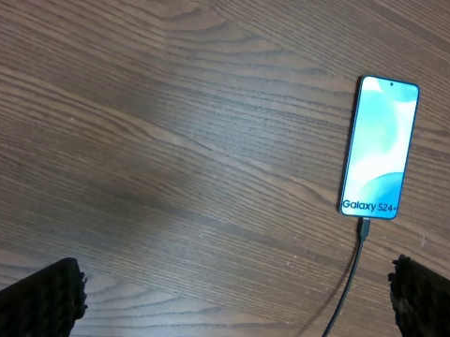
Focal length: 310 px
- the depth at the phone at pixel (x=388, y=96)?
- 33.6cm.
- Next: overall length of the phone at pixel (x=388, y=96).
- I'd put the phone at pixel (x=388, y=96) at 15.5cm.
